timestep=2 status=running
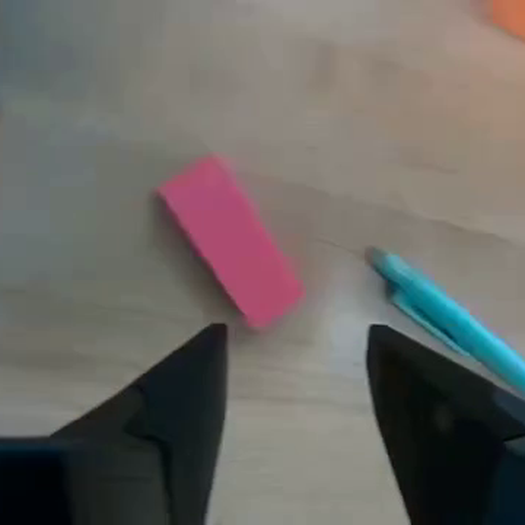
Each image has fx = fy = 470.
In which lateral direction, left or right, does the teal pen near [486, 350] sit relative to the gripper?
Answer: right
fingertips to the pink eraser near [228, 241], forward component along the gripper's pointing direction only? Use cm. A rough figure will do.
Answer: 3
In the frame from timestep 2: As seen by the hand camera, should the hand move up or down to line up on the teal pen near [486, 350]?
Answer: down
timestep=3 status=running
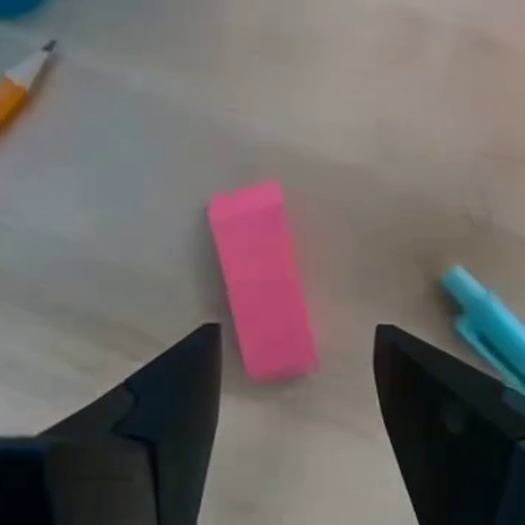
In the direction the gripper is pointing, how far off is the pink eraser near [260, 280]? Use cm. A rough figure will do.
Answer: 2
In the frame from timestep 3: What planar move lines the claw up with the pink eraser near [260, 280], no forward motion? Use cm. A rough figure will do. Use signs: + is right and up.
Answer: (-1, 1)
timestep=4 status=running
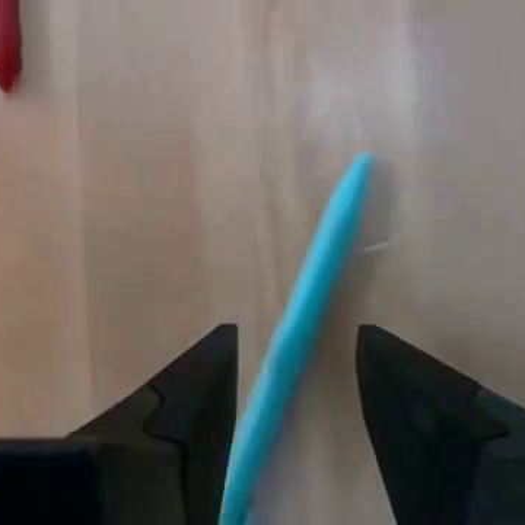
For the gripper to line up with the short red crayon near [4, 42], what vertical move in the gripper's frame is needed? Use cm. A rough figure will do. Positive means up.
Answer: 7
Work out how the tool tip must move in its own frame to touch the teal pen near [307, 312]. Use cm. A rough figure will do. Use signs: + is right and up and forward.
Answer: (0, 0, 1)
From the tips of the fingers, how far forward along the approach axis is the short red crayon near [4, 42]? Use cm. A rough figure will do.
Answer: 4
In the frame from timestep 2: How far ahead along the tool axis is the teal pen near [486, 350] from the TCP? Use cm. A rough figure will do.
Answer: 5
